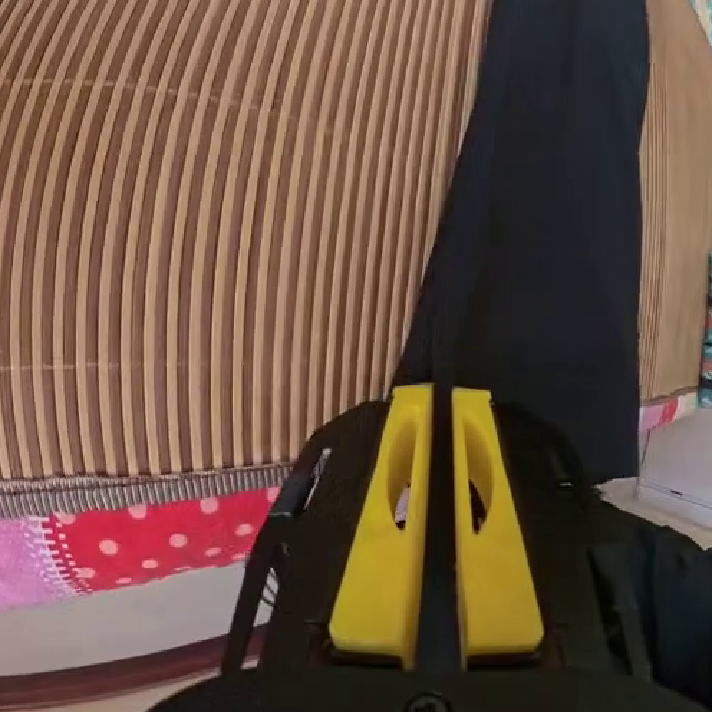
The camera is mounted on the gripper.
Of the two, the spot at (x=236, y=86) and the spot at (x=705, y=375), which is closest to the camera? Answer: Pretty sure it's the spot at (x=236, y=86).
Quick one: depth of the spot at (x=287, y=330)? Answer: Estimated at 227mm.
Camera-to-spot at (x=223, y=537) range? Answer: About 234mm from the camera.
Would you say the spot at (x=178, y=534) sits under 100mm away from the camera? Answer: no
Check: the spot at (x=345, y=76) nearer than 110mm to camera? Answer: no
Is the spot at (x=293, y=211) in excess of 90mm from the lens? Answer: yes
